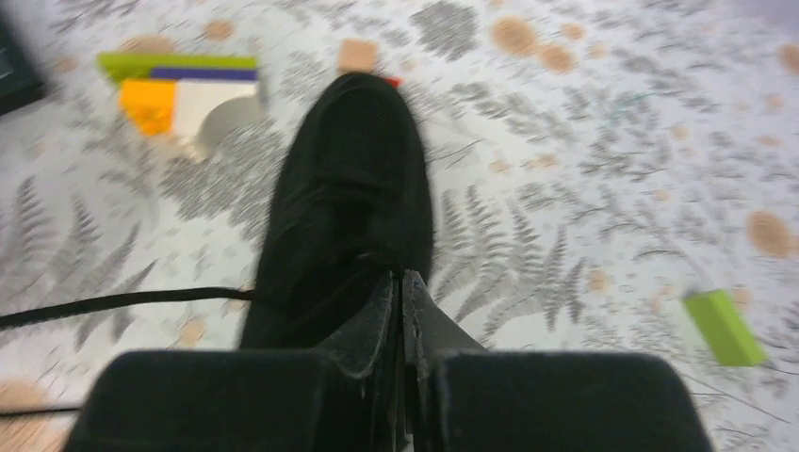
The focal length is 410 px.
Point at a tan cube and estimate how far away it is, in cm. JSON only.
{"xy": [359, 51], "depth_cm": 29.0}
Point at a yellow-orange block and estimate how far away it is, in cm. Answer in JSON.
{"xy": [148, 94], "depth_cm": 24.8}
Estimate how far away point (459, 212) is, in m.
0.29
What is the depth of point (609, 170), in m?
0.32
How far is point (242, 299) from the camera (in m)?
0.25
